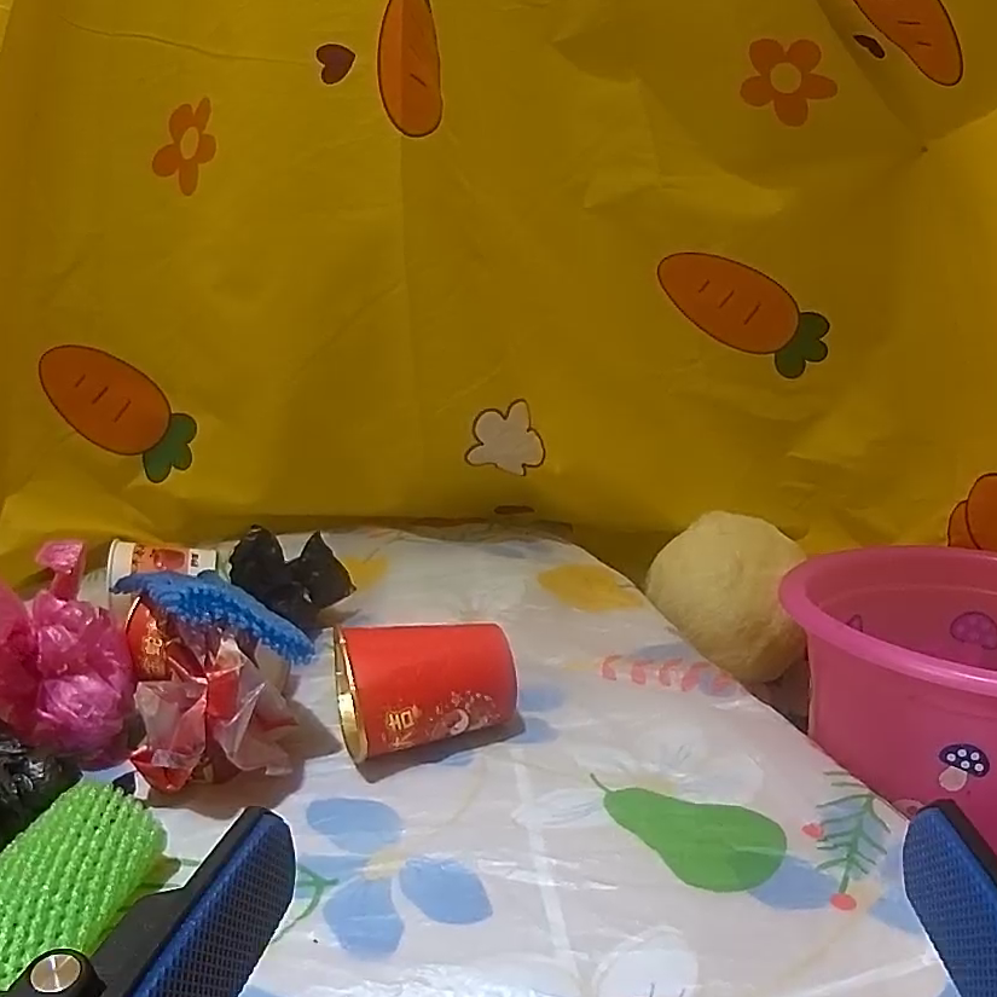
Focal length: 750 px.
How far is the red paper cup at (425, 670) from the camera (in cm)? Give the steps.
Physical size ≈ 5.9 cm
Endpoints: (421, 625), (432, 747)
Size in the image = √((432 − 421)² + (747 − 625)²) = 122 px
Depth = focal length × physical size ÷ size in the image = 750 × 5.9 ÷ 122 = 36.3 cm
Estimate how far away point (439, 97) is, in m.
0.442
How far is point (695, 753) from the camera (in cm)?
36.5
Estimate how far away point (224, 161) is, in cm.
44.9
